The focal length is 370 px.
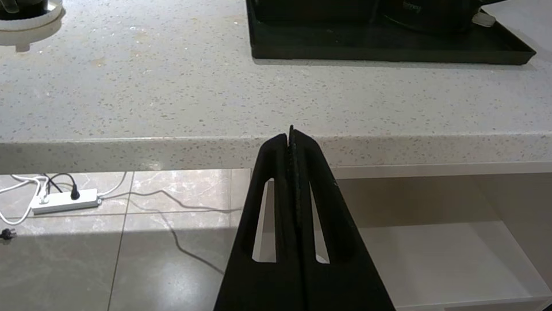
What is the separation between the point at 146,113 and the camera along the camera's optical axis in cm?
34.3

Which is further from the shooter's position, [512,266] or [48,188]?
[48,188]

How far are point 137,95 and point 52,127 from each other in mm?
82

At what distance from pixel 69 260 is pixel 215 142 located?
3.496 ft

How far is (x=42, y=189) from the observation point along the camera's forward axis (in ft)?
4.29

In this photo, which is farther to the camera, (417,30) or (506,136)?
(417,30)

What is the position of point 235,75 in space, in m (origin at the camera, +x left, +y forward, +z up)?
(0.045, 0.403, 0.087)

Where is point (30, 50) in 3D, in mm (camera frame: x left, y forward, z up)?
(281, 406, 119)

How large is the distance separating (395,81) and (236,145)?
0.21m

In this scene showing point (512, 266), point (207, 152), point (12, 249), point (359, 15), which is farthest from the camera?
point (12, 249)

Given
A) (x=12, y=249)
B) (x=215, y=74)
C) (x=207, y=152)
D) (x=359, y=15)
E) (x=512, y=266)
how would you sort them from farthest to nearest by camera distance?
(x=12, y=249), (x=512, y=266), (x=359, y=15), (x=215, y=74), (x=207, y=152)

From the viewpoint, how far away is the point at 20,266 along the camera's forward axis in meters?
1.10

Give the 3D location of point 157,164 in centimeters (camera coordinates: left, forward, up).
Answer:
(10.9, 33.1, -0.8)

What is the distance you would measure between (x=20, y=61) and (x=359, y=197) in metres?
0.65

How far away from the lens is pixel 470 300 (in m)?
0.67

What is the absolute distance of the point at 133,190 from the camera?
4.383 ft

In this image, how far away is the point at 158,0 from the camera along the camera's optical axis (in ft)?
1.73

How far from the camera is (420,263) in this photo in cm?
70.8

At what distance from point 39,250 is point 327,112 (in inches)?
46.33

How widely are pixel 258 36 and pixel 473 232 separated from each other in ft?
2.00

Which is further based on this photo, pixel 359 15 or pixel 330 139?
pixel 359 15

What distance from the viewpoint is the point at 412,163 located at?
38.2cm

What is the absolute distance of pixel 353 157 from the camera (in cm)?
36.4
